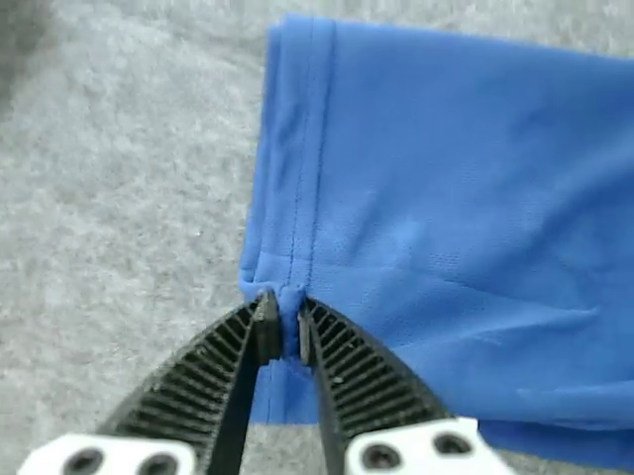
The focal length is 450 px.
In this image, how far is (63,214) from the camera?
17.7cm

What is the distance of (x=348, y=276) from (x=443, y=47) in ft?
0.286

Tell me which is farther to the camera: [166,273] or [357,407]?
[166,273]

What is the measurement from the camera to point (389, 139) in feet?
0.529

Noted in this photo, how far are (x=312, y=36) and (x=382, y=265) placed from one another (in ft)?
0.279

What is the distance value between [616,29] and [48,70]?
0.222 meters

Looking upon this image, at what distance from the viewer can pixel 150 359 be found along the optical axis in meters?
0.175

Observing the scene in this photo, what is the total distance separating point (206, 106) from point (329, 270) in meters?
0.080

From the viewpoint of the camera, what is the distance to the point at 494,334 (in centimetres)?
15.3

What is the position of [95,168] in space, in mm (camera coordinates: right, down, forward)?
(-82, -25, 176)

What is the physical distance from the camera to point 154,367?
0.574 feet

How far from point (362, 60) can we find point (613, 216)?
102 mm

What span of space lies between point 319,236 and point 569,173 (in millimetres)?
89

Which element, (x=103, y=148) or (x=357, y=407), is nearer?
(x=357, y=407)

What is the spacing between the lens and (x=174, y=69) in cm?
17.6

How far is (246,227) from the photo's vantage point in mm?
175

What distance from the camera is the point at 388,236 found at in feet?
0.524

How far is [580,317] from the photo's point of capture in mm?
154

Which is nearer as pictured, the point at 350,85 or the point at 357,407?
the point at 357,407

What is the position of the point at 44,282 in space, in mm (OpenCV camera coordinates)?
(-102, 19, 176)

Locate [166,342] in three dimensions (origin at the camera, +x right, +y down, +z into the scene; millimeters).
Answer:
(-54, 43, 175)
